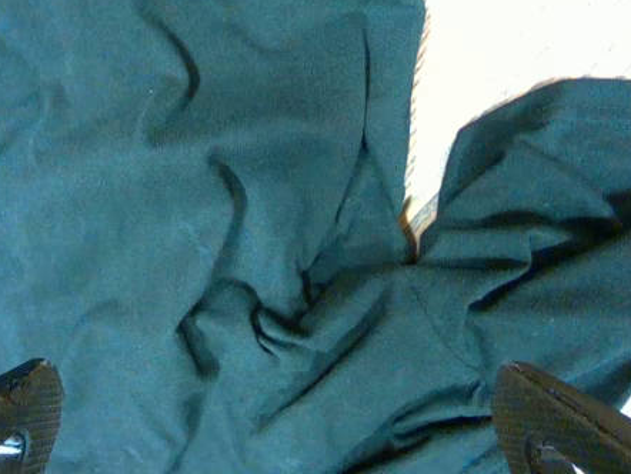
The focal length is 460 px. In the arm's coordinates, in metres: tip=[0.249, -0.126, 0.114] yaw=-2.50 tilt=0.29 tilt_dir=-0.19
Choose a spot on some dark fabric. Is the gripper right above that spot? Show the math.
Dark fabric: at (144, 236)
Where the gripper would land: (330, 235)
Gap right in the image ≈ -0.093 m
Gap up in the image ≈ -0.006 m
Image right, in the arm's axes = (cos(yaw), sin(yaw)) = (cos(-2.50), sin(-2.50)) = (-0.801, -0.598)
Image up, in the arm's axes = (-sin(yaw), cos(yaw)) = (0.598, -0.801)
Move = gap right × image right + gap up × image up = -0.093 × (-0.801, -0.598) + (-0.006) × (0.598, -0.801) = (0.071, 0.060) m
New position = tip + move = (0.249, -0.126) + (0.071, 0.060) = (0.320, -0.066) m
Length of the move = √(0.071² + 0.060²) = 0.093 m
Lined up (within 0.02 m)? 0.093 ≥ 0.02, so no
